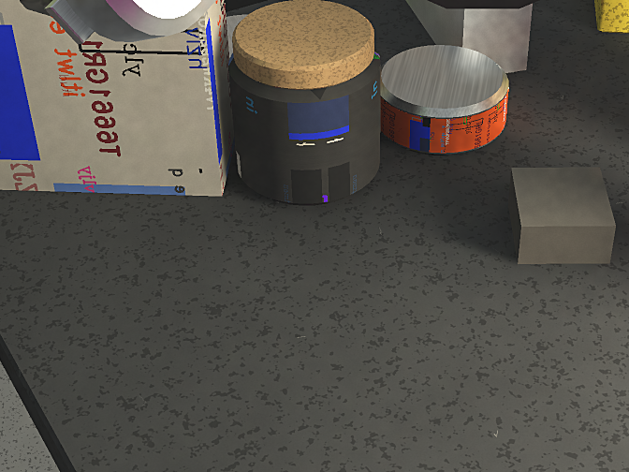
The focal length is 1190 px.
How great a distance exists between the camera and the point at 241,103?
26.78 inches

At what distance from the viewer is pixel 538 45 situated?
33.45 inches

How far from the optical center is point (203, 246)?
0.68m

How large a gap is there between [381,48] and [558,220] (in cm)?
25.4

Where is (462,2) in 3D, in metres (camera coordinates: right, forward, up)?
(0.035, 0.280, 0.055)

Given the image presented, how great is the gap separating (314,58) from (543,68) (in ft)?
0.76

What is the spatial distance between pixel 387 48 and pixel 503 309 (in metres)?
0.28

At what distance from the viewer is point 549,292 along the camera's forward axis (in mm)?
644

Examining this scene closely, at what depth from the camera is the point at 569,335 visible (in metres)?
0.62

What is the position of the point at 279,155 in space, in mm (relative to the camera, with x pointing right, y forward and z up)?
(-20, 684, 46)

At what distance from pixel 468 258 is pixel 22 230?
0.26 meters

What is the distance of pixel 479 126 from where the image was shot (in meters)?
0.73

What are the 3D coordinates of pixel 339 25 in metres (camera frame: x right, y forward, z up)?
(0.014, 0.684, 0.120)

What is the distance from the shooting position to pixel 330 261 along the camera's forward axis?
670 millimetres

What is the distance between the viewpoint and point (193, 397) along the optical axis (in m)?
0.59

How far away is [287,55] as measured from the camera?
2.164ft

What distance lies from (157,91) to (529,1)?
0.42 m
